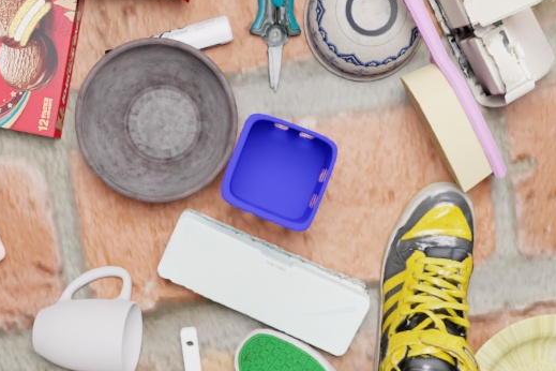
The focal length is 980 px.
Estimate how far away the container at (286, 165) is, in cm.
88.9
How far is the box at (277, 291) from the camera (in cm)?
93.2
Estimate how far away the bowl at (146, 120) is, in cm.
90.6
